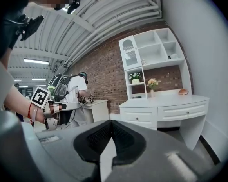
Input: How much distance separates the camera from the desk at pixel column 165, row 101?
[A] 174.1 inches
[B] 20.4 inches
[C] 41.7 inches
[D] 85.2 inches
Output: [B] 20.4 inches
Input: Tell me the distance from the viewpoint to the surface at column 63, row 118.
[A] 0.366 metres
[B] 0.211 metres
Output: [B] 0.211 metres
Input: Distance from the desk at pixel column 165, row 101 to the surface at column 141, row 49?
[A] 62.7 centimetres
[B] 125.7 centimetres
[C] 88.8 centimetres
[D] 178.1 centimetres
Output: [C] 88.8 centimetres
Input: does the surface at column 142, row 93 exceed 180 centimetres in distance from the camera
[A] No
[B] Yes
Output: [A] No
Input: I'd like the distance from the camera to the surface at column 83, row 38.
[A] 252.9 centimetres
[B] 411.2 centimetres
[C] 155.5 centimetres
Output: [C] 155.5 centimetres
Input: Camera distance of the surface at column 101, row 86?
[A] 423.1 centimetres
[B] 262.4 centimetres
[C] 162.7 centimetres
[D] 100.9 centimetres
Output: [C] 162.7 centimetres
